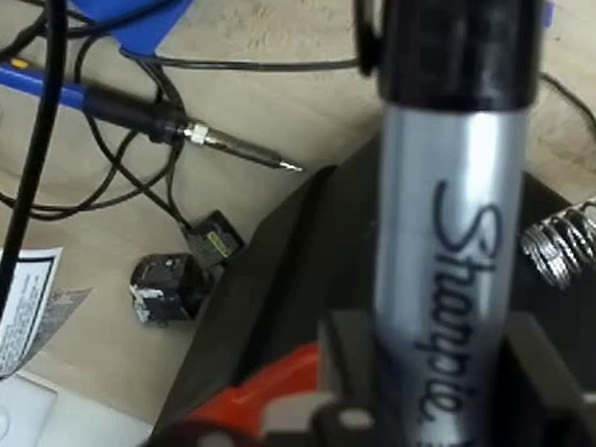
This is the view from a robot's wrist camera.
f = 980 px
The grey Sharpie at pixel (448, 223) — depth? That's 14.7cm.
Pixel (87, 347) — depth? That's 65.2cm.
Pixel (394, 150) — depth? That's 14.9cm.
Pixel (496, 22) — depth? That's 13.8cm.
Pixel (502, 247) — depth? That's 15.0cm.
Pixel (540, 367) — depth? That's 14.7cm.
